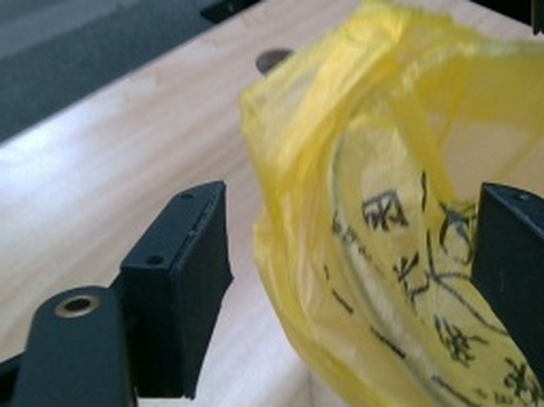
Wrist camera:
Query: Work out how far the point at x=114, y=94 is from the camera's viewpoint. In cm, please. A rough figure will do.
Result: 38 cm.
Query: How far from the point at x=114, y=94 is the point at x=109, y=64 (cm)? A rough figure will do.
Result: 117 cm.
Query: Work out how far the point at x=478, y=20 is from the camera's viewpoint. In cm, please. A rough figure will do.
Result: 49 cm.
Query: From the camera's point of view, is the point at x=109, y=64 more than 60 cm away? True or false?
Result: True.
